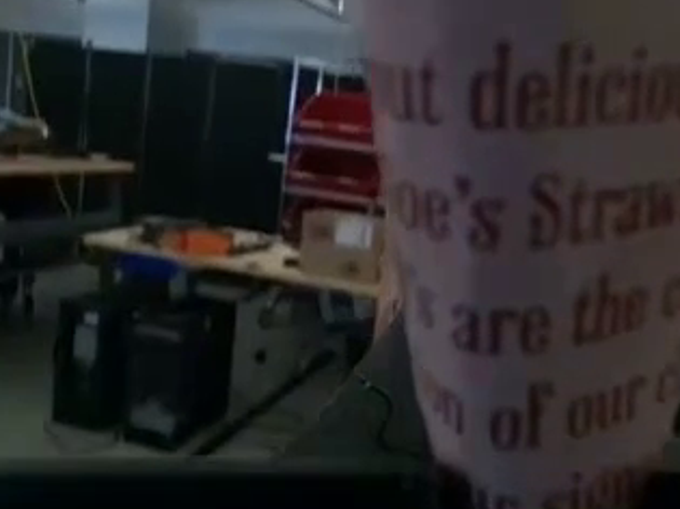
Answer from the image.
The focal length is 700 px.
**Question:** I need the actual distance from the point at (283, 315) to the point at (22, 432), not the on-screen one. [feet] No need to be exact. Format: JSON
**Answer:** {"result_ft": 6}

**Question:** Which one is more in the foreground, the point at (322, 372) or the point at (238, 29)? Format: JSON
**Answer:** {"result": "point at (322, 372)"}

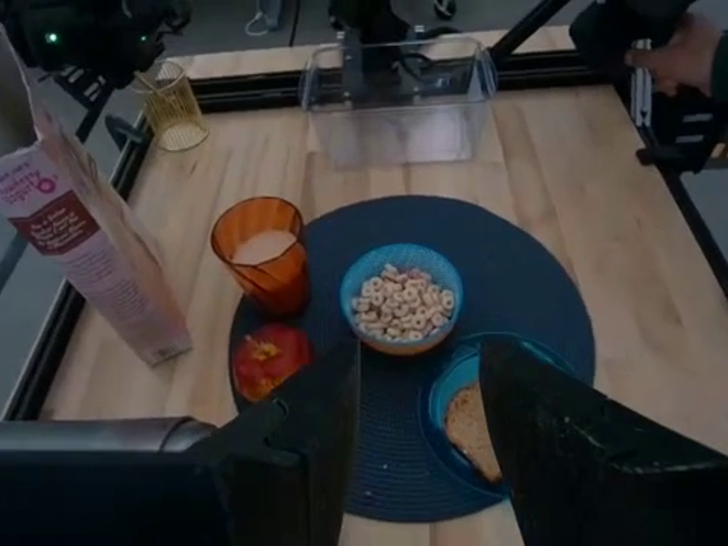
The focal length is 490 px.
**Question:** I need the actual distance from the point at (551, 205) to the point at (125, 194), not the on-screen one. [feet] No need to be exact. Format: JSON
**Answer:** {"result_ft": 2}

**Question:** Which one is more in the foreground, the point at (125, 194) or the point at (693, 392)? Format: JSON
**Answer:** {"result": "point at (693, 392)"}

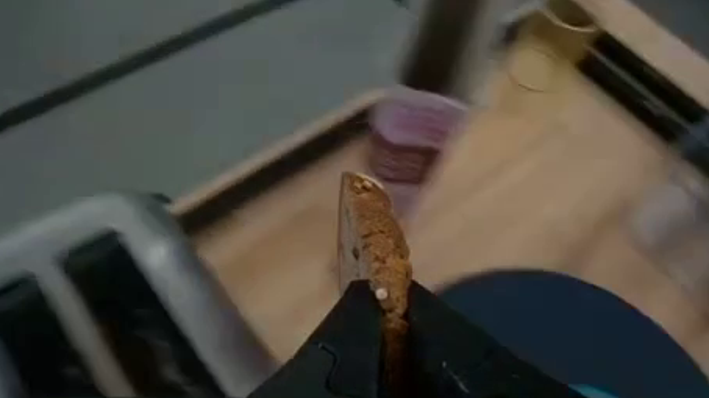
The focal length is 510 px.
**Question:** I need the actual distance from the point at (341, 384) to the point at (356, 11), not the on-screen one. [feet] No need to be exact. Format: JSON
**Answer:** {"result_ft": 7}

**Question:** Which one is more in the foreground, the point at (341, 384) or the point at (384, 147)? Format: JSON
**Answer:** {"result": "point at (341, 384)"}

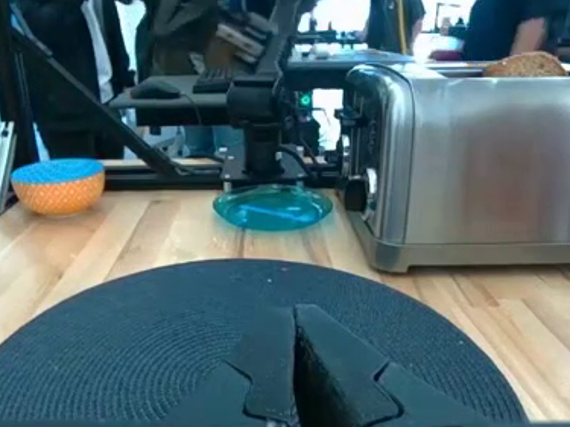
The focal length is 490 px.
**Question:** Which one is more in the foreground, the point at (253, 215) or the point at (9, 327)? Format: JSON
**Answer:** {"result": "point at (9, 327)"}

